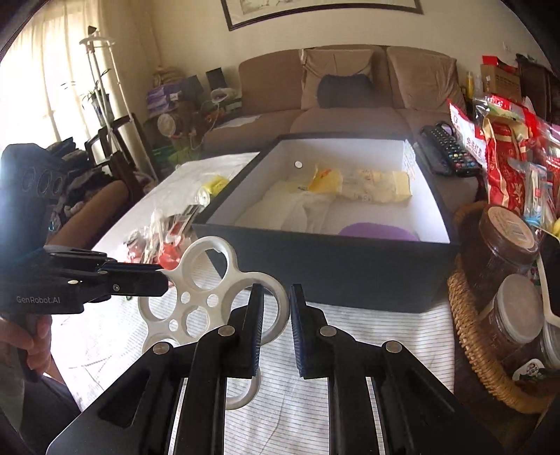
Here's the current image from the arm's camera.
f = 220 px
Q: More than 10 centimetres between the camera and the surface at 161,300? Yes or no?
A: Yes
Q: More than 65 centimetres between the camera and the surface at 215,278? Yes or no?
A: No
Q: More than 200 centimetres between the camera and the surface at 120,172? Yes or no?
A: No
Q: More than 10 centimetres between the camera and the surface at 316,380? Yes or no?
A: Yes
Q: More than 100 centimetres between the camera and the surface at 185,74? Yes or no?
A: Yes
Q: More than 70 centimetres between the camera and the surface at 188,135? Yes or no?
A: Yes
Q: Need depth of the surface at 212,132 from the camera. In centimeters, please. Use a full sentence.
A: From the look of it, the surface at 212,132 is 123.5 centimetres from the camera.
